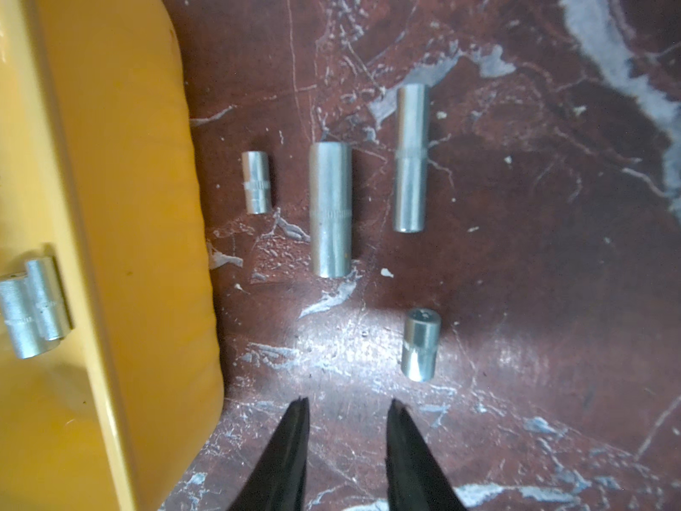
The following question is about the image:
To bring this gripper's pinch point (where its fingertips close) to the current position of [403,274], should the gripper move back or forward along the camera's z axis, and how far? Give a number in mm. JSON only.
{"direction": "forward", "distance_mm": 26}

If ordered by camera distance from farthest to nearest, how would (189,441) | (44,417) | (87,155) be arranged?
(44,417) → (189,441) → (87,155)

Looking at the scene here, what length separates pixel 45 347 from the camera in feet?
0.592

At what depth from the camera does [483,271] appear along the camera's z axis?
0.370ft

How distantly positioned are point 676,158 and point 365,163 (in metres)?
0.101

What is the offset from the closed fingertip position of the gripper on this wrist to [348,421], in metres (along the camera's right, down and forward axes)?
(0.002, 0.029, 0.050)

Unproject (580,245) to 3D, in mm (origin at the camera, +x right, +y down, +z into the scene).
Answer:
(86, -3, 102)

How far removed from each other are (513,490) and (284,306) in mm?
130

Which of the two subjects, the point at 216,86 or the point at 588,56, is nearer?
the point at 588,56

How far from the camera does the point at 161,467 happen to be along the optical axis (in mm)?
115

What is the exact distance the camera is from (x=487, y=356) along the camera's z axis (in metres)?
0.120

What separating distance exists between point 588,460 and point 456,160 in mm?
127

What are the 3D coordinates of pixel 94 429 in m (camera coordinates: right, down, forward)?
(-0.155, 0.102, 0.184)

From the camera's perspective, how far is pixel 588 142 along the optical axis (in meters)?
0.095

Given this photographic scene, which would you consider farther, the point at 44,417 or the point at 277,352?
the point at 44,417

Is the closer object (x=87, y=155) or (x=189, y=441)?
(x=87, y=155)

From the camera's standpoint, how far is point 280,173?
127 mm

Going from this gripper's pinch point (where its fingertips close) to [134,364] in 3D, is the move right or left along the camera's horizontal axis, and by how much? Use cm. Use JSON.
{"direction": "left", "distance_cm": 7.4}

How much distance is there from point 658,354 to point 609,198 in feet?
0.186

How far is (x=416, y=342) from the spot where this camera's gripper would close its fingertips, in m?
0.038

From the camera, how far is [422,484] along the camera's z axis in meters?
0.062

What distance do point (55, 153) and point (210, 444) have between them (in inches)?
6.60

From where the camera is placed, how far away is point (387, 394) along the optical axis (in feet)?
0.448

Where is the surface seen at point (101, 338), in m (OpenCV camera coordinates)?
(-0.073, 0.024, 0.089)

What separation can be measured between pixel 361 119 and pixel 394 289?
6.7cm

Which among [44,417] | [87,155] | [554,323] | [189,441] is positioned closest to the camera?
[87,155]

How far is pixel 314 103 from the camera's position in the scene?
0.382 feet
